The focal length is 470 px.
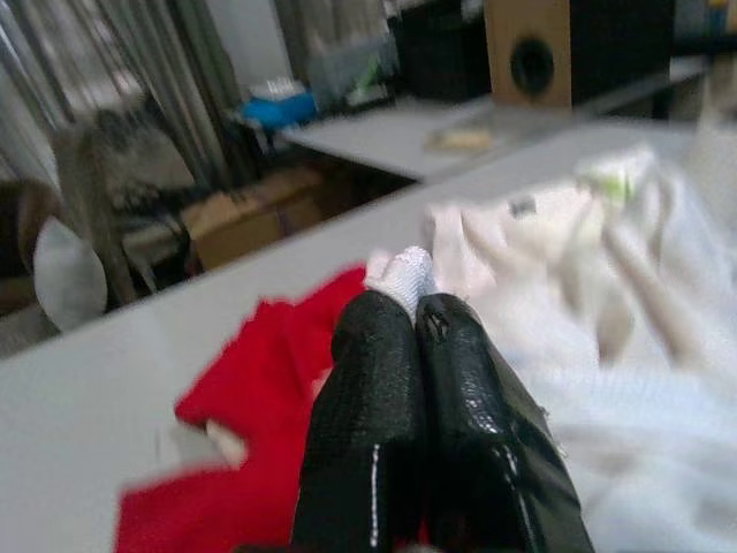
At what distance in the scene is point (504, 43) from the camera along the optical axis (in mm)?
927

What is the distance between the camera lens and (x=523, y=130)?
0.836m

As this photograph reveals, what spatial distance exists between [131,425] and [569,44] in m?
0.861

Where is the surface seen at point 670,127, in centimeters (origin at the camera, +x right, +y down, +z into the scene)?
(44.4, -22.7, 70.3)

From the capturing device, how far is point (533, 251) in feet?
1.466

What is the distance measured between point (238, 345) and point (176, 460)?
0.333ft

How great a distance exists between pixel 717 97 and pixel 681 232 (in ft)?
3.374

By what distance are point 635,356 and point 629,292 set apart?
43 millimetres

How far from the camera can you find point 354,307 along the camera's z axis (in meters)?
0.083

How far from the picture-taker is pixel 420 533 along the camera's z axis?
0.063m

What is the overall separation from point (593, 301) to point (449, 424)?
207 mm

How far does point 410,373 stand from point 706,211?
0.897 ft

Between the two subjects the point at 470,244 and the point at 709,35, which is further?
the point at 709,35

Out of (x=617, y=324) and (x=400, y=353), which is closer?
(x=400, y=353)

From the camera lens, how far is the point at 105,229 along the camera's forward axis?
1152 millimetres

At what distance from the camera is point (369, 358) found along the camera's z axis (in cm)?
6.7

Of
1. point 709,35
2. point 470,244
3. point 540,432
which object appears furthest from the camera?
point 709,35

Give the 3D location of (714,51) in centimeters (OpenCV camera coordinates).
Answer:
(66.4, -44.5, 91.9)

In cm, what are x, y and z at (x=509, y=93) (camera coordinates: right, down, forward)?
(28.0, -38.3, 97.4)

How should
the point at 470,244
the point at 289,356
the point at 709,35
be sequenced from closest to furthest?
the point at 289,356 → the point at 470,244 → the point at 709,35

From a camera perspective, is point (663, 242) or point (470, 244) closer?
point (663, 242)

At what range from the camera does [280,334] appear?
383mm

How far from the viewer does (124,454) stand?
37.4 centimetres
